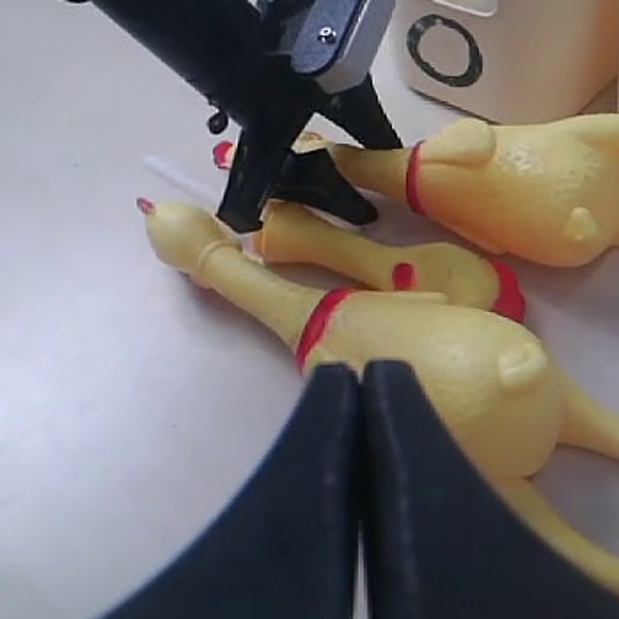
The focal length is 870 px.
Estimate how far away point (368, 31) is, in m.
0.435
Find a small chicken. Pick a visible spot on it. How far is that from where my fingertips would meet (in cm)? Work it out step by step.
Where the fingertips would meet: pixel (356, 423), depth: about 12.0 cm
Small chicken: pixel (543, 194), depth: about 46.2 cm
Forward = object depth - fingertip depth = 46.2 - 12.0 = 34.2 cm
Right of the fingertips: about 9.7 cm
Down from the fingertips: about -3.1 cm
Total distance = sqrt(forward^2 + right^2 + down^2) = sqrt(34.2^2 + 9.7^2 + (-3.1)^2) = 35.7 cm
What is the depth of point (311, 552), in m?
0.073
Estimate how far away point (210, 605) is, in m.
0.065
